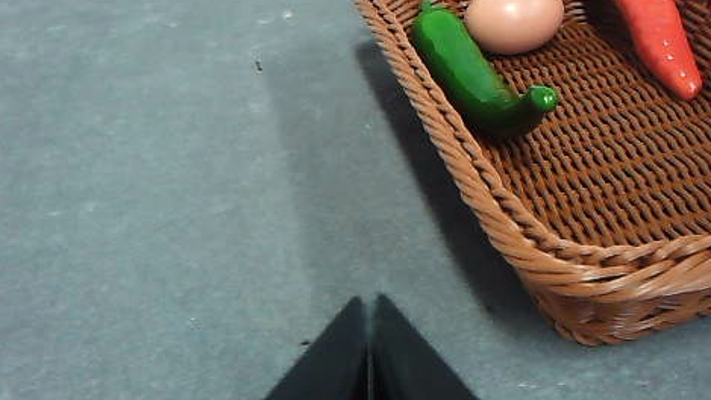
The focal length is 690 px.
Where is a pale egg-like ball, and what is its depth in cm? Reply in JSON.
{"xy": [516, 15], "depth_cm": 40.7}
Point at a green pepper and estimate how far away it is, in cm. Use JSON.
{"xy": [469, 79], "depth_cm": 35.8}
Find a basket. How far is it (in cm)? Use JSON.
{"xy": [651, 209], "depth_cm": 30.0}
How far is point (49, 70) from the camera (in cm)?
51.3
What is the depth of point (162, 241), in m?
0.337
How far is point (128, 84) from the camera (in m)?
0.481
